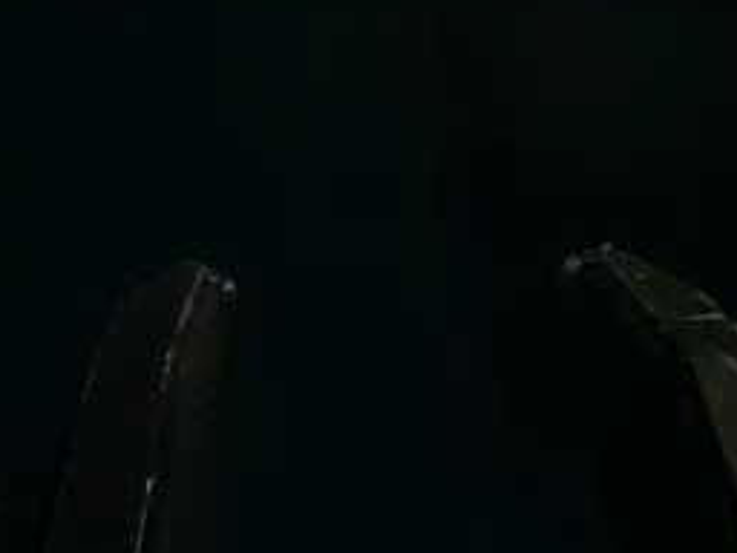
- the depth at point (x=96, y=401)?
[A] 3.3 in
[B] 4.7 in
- A
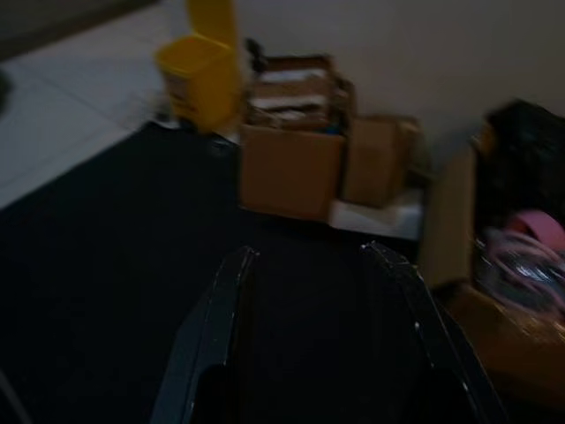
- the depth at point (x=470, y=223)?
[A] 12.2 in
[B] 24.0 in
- B
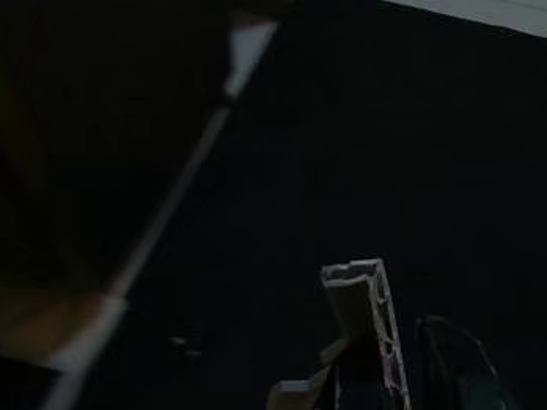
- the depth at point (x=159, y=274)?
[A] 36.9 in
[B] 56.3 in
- A
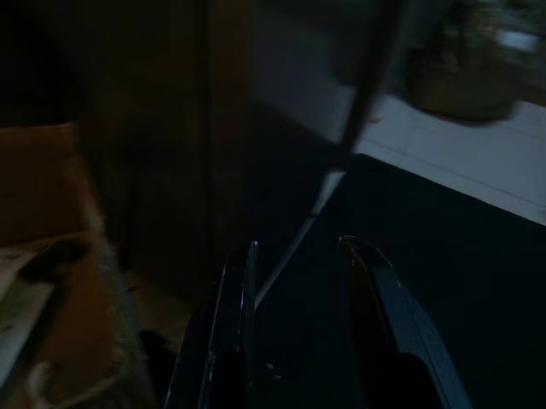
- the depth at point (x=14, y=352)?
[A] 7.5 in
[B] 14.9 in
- B
